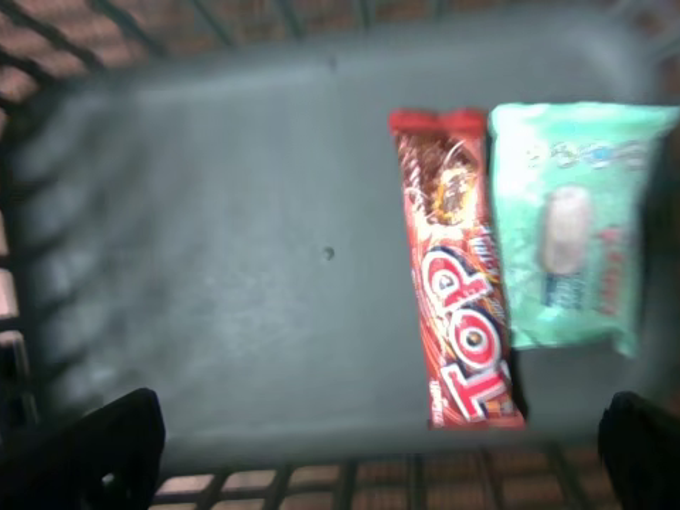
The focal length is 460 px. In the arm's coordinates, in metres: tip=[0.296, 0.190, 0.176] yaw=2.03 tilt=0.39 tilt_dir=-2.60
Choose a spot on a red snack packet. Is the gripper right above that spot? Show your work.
Red snack packet: pixel (439, 140)
Going straight down, the gripper lands at: (386, 295)
Gap right in the image ≈ 0.026 m
Gap up in the image ≈ 0.083 m
Image right, in the arm's axes = (cos(yaw), sin(yaw)) = (cos(2.03), sin(2.03)) = (-0.443, 0.896)
Image up, in the arm's axes = (-sin(yaw), cos(yaw)) = (-0.896, -0.443)
Move = gap right × image right + gap up × image up = 0.026 × (-0.443, 0.896) + 0.083 × (-0.896, -0.443) = (-0.086, -0.013) m
New position = tip + move = (0.296, 0.190) + (-0.086, -0.013) = (0.210, 0.177) m
Distance to move = √((-0.086)² + (-0.013)²) = 0.087 m
Lined up (within 0.02 m)? 0.087 ≥ 0.02, so no
